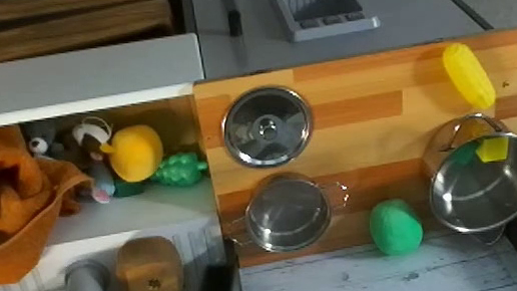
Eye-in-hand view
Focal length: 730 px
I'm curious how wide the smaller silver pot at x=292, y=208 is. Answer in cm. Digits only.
9.4
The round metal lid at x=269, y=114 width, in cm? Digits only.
9.4
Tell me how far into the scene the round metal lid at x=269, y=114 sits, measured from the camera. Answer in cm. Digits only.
77.8
